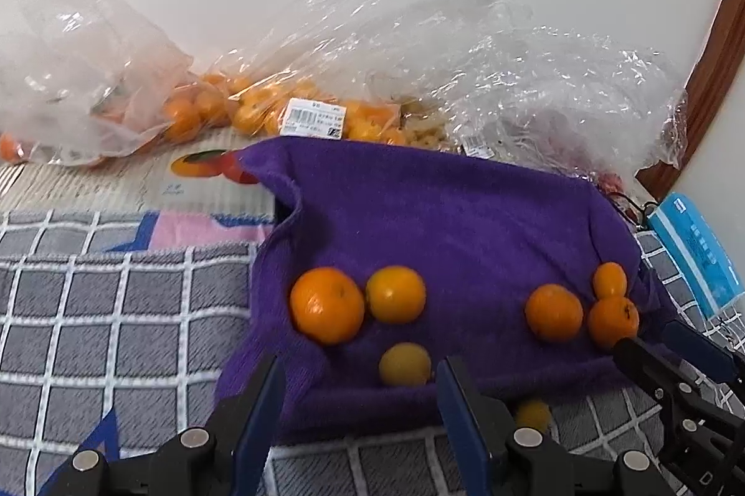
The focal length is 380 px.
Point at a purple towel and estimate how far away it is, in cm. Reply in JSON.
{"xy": [430, 220], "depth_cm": 29.9}
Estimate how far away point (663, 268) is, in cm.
34.3
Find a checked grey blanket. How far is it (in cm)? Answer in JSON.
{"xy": [55, 307], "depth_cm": 17.8}
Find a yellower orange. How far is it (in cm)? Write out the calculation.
Location: (395, 294)
Endpoints: (395, 266), (395, 323)
Size in the image = 323 − 266 = 57 px
Physical size ≈ 3.2 cm
Distance from the camera = focal length × physical size / size in the image = 380 × 3.2 / 57 = 21.3 cm
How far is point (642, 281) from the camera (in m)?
0.287
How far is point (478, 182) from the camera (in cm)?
32.8
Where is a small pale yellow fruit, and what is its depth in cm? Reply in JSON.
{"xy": [403, 364], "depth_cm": 18.3}
